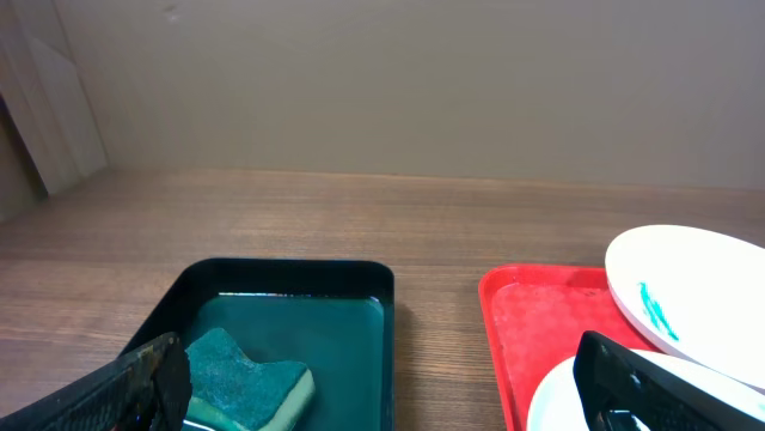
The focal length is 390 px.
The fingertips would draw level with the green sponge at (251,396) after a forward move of 96 mm.
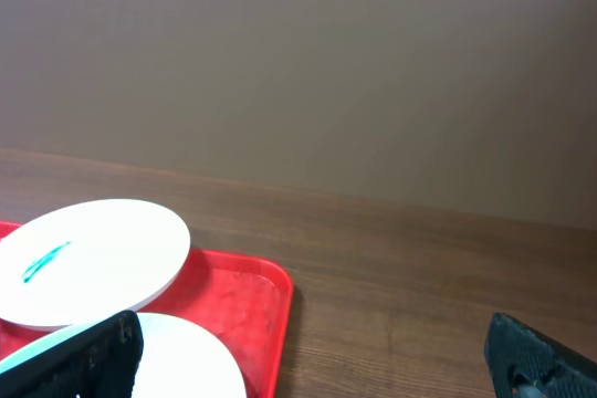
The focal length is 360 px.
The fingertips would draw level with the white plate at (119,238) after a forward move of 284 mm.
